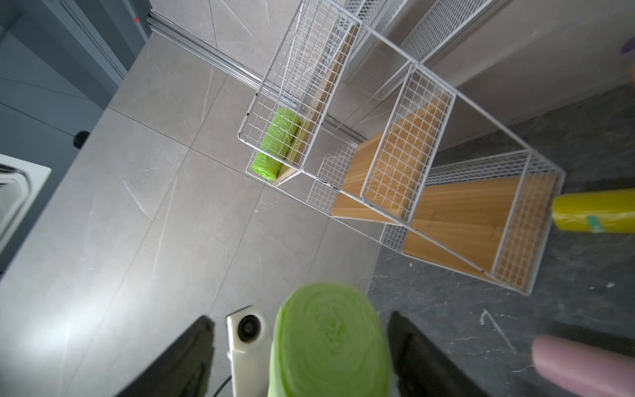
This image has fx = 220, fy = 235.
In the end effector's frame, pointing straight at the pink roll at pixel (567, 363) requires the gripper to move down.
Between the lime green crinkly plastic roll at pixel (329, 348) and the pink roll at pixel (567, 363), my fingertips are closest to the lime green crinkly plastic roll.
